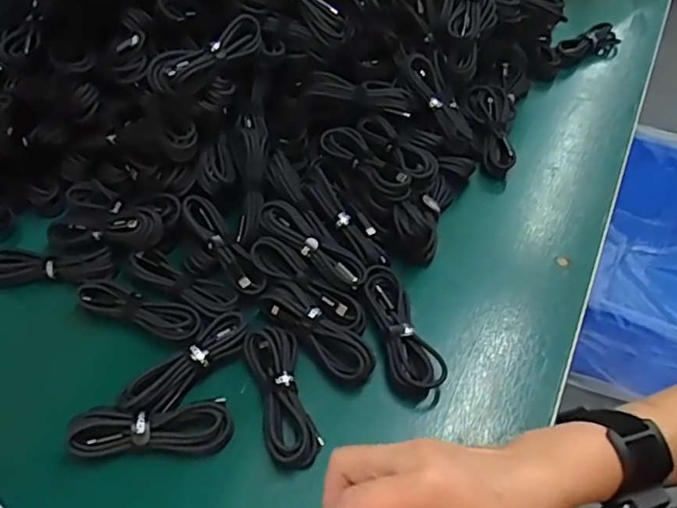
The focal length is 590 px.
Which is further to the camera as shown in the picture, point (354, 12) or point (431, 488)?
point (354, 12)

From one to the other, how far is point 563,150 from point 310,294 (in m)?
0.339

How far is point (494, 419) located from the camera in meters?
0.438

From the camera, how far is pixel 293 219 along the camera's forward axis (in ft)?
1.670

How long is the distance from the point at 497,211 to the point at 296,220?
0.683ft

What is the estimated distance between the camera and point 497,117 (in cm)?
63.7

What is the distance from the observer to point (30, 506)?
41.4 centimetres

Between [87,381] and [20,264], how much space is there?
0.441 feet

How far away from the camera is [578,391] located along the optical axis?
1260 millimetres

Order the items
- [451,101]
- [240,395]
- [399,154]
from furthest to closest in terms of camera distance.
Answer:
[451,101]
[399,154]
[240,395]

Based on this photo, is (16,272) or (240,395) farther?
(16,272)

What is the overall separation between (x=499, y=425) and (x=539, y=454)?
0.088 meters

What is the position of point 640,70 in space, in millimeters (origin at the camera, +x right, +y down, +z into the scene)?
(383, -233, 744)

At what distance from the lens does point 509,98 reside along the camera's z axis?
66.4 cm

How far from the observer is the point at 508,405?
44.6 cm

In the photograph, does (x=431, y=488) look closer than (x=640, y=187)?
Yes

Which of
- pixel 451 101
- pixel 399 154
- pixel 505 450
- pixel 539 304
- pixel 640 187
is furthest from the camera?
pixel 640 187

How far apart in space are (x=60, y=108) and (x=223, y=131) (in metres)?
0.148

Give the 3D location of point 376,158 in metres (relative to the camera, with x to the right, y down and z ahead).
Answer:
(0.036, -0.090, 0.552)

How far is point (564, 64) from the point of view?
2.394 ft

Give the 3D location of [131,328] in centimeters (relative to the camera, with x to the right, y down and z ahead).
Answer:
(-17.1, 6.1, 49.0)

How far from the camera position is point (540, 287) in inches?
20.43

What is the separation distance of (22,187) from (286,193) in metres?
0.264
